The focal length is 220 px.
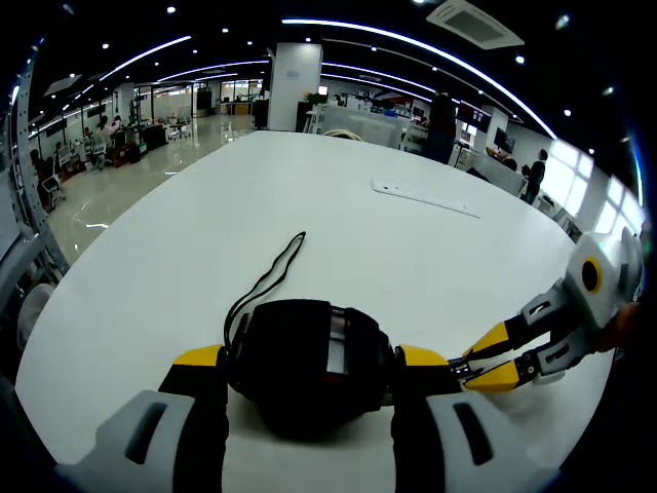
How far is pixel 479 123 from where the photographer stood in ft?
7.861

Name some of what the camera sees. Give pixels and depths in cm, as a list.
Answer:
- black tape measure (309, 362): 7.1 cm

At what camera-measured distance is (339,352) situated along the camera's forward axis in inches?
2.98

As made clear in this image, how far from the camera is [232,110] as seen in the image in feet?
15.983

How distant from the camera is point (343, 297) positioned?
204mm

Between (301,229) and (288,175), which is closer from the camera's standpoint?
(301,229)

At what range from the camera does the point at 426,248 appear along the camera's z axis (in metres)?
0.290

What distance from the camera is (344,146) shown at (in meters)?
0.752

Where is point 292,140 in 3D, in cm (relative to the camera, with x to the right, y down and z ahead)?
(-10.9, -40.7, 73.8)

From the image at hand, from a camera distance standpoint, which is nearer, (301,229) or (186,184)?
(301,229)

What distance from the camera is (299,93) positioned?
417.2 cm

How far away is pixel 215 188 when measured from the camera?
354mm

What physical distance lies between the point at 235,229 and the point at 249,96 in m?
6.388

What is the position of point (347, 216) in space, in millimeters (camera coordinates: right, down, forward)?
(41, -49, 327)

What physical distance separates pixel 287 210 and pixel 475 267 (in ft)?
1.000

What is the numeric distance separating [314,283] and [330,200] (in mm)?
188

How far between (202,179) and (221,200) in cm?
12.4

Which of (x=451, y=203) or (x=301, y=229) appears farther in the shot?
(x=451, y=203)
